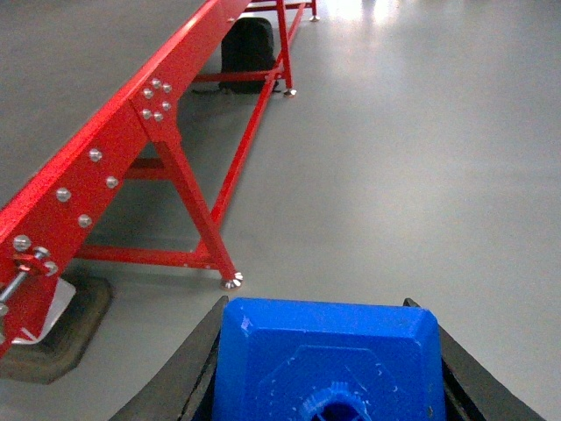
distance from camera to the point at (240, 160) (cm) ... 154.0
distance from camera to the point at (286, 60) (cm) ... 204.1
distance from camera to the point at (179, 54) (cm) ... 79.3
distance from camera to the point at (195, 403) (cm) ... 6.1
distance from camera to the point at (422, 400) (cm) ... 6.4
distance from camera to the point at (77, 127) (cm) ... 54.8
